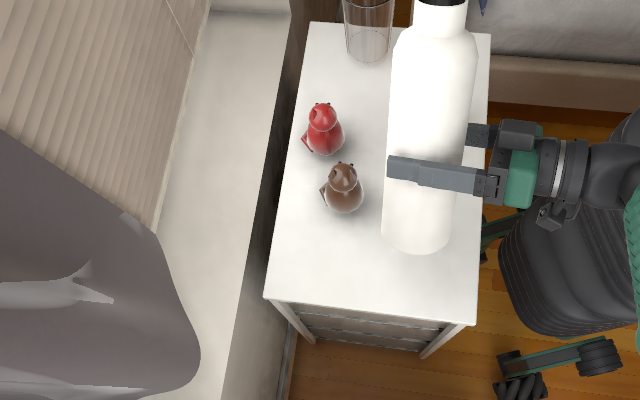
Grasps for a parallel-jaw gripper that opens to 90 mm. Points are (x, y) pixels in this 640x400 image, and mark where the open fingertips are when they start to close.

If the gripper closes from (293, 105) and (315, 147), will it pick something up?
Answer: No

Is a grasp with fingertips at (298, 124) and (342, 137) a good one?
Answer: No

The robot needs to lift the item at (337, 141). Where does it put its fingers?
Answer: [[303, 111], [347, 122]]

